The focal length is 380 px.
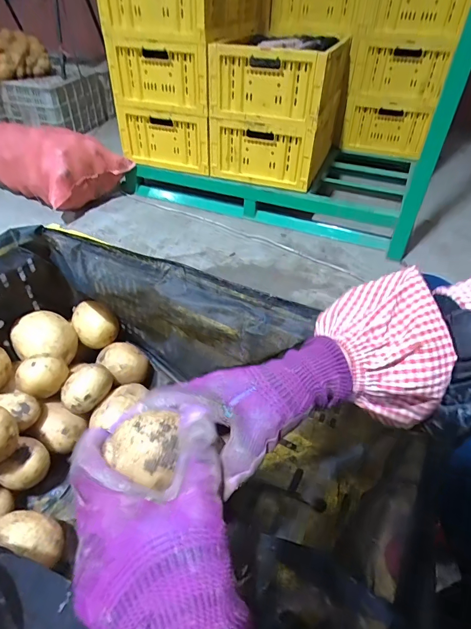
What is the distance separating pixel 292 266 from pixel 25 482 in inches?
40.78

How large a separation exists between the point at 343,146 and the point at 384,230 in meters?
0.889

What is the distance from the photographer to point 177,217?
157.1 centimetres

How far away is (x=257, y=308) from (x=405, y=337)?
0.627ft

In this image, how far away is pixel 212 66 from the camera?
125.9 centimetres

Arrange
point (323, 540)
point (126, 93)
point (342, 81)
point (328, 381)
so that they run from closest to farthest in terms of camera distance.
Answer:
point (328, 381) → point (323, 540) → point (126, 93) → point (342, 81)

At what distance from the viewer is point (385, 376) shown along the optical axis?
0.299 m

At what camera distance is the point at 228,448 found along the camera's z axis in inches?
9.71

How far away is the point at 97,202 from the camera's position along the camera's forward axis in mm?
1580

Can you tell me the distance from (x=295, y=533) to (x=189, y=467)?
0.809ft

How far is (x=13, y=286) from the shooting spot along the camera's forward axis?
57.4 centimetres

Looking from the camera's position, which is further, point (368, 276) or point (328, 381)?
point (368, 276)

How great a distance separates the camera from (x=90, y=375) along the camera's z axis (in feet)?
1.736

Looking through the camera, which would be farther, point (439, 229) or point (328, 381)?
point (439, 229)

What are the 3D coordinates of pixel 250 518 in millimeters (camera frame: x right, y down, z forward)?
(18, 240, 447)

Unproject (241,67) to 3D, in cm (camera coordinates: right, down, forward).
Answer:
(2.1, -83.1, 127.4)

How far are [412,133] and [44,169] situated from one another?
6.055ft

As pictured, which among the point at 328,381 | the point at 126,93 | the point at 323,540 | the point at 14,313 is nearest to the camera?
the point at 328,381

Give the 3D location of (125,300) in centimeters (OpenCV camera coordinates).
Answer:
(-15.2, -1.9, 52.2)

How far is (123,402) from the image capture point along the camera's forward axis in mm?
540

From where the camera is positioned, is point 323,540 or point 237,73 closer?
point 323,540

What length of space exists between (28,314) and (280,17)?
1.740m

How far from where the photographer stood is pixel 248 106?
134.8cm
